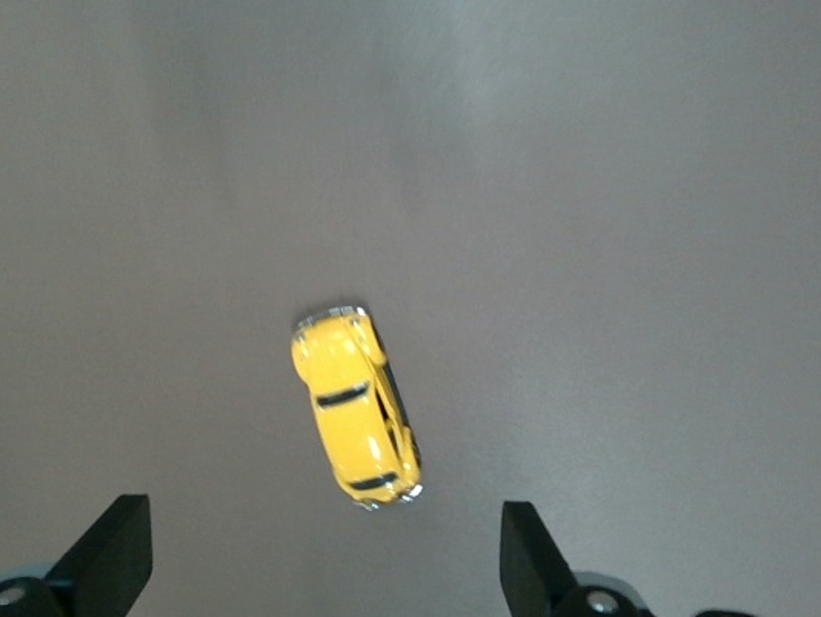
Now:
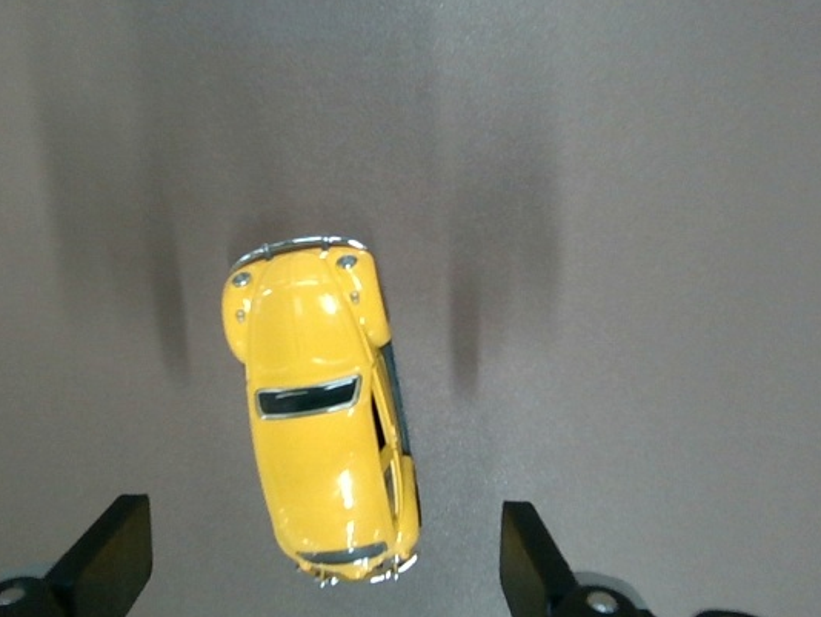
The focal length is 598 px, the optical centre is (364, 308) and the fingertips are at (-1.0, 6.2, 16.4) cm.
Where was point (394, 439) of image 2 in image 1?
[393, 414]
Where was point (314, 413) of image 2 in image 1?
[347, 403]
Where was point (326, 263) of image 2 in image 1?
[344, 324]
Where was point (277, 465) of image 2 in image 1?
[331, 434]
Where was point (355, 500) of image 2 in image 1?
[378, 451]
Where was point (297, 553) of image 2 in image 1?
[348, 484]
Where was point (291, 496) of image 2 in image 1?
[340, 450]
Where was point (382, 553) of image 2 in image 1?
[396, 479]
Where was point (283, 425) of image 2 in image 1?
[331, 412]
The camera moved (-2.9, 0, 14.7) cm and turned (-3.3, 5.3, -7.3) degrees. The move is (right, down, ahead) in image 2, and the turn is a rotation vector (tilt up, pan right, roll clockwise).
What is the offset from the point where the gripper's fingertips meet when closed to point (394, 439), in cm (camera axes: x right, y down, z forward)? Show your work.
Same point in image 1: (393, 414)
Lens distortion: small
Corrected for the turn = (393, 414) rotated by (3.3, -5.3, 7.3) degrees = (326, 378)
Disparity in x = 326 - 394 = -68 px
Pixels from centre = 326 - 364 = -38 px
Depth = (focal length × move right - pixels from centre × move ahead) / disparity = (598 × (-2.9) - (-38) × 14.7) / (-68) = (-1734.2 - (-558.6)) / (-68) = -1175.6 / (-68) = 17.3 cm
Right of the camera = (x - centre x) × depth / focal length = (394 - 364) × 17.3 / 598 = 0.9 cm
Down from the camera = (y - centre y) × depth / focal length = (439 - 308) × 17.3 / 598 = 3.8 cm
From the fingertips = (right, down, depth) - fingertips = (0.9, 3.8, 17.3) - (-1.0, 6.2, 16.4) = (1.9, -2.4, 0.9) cm
Between the fingers? no
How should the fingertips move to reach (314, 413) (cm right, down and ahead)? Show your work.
Same point in image 1: (347, 403)
Lens distortion: small
Corrected for the turn = (347, 403) rotated by (3.3, -5.3, 7.3) degrees = (282, 362)
Disparity in y = 362 - 413 = -51 px
Pixels from centre = 362 - 308 = 54 px
Depth = (focal length × move down - pixels from centre × move ahead) / disparity = (598 × 0 - 54 × 14.7) / (-51) = (0 - 793.8) / (-51) = -793.8 / (-51) = 15.6 cm
Right of the camera = (x - centre x) × depth / focal length = (314 - 364) × 15.6 / 598 = -1.3 cm
Down from the camera = (y - centre y) × depth / focal length = (413 - 308) × 15.6 / 598 = 2.7 cm
From the fingertips = (right, down, depth) - fingertips = (-1.3, 2.7, 15.6) - (-1.0, 6.2, 16.4) = (-0.3, -3.5, -0.8) cm
Between the fingers? no
